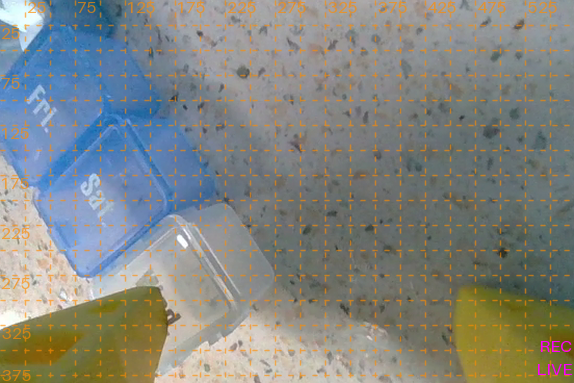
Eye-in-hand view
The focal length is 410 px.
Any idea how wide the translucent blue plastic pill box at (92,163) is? 26 mm
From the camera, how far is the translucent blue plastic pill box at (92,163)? 101 mm
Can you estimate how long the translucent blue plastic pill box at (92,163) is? 44 mm
